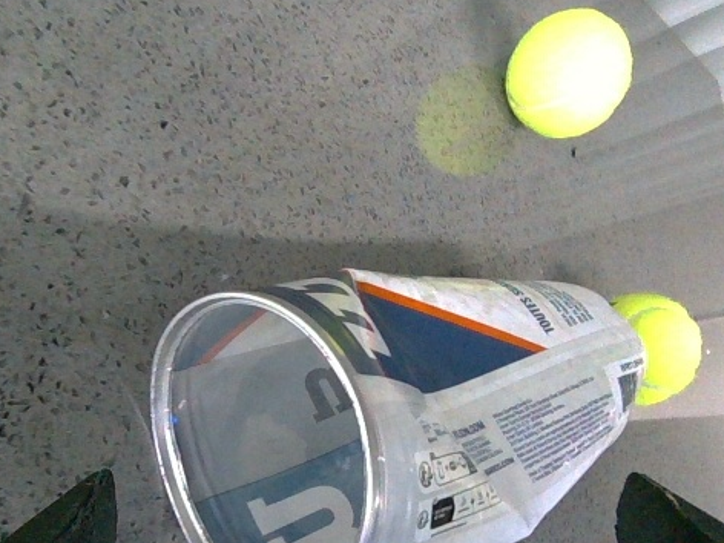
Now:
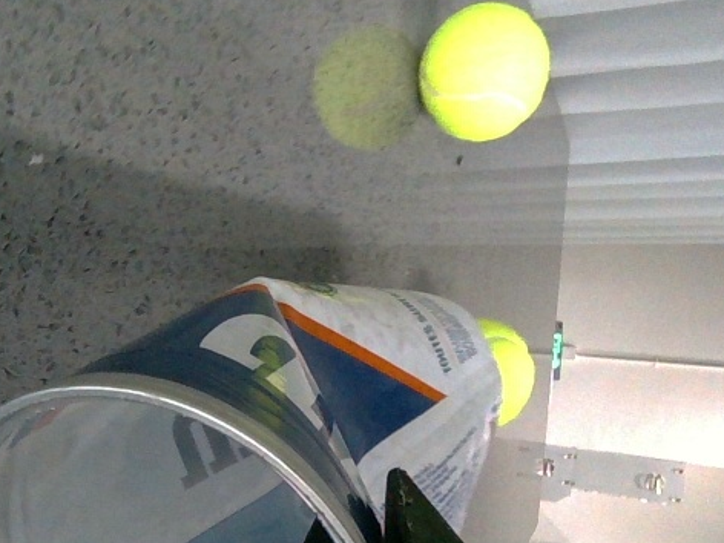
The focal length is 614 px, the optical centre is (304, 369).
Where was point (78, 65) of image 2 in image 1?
[236, 206]
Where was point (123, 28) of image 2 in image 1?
[258, 170]
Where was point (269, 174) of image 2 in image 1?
[388, 230]
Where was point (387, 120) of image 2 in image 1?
[485, 147]
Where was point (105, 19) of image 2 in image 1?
[245, 169]
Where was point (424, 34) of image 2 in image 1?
[503, 58]
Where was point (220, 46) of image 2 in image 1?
[327, 152]
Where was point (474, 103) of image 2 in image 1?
[563, 105]
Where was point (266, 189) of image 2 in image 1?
[388, 243]
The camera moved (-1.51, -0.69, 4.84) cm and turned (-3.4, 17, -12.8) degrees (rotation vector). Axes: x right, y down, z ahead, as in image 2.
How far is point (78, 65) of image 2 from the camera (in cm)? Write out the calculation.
Same point in image 1: (236, 206)
Lens distortion: small
Corrected for the turn = (236, 206) rotated by (3.4, -17, 12.8) degrees = (85, 119)
Disparity in y = 119 - 65 = 54 px
Pixels from centre = 119 - 369 = -250 px
Depth = (focal length * move down - pixels from centre * move ahead) / disparity = (614 * (-0.69) - (-250) * 4.84) / 54 = (-423.66 - (-1210)) / 54 = 786.34 / 54 = 14.6 cm
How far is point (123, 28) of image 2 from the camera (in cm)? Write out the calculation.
Same point in image 1: (258, 170)
Lens distortion: small
Corrected for the turn = (258, 170) rotated by (3.4, -17, 12.8) degrees = (118, 89)
Disparity in y = 89 - 28 = 61 px
Pixels from centre = 89 - 369 = -280 px
Depth = (focal length * move down - pixels from centre * move ahead) / disparity = (614 * (-0.69) - (-280) * 4.84) / 61 = (-423.66 - (-1355.2)) / 61 = 931.54 / 61 = 15.3 cm
